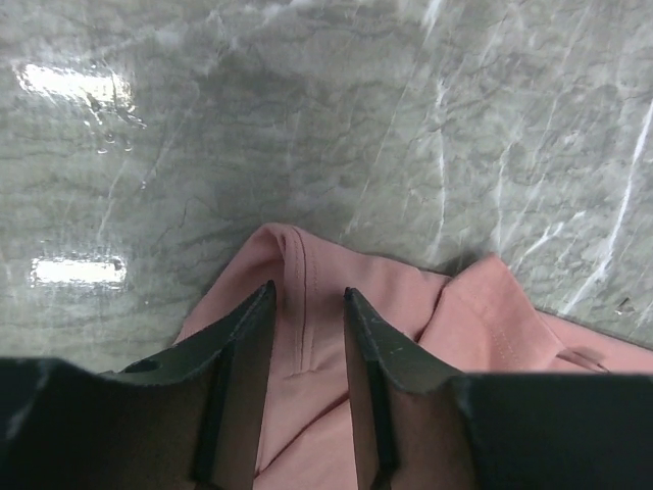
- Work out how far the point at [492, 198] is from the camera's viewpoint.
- 0.193 m from the camera.
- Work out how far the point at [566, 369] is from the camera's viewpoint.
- 0.234 m from the camera.
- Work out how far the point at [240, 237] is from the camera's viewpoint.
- 0.158 m from the camera.
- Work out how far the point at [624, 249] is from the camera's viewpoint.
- 0.237 m from the camera.
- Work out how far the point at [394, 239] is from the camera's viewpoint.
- 0.182 m from the camera.
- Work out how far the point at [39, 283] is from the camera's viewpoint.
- 0.140 m from the camera.
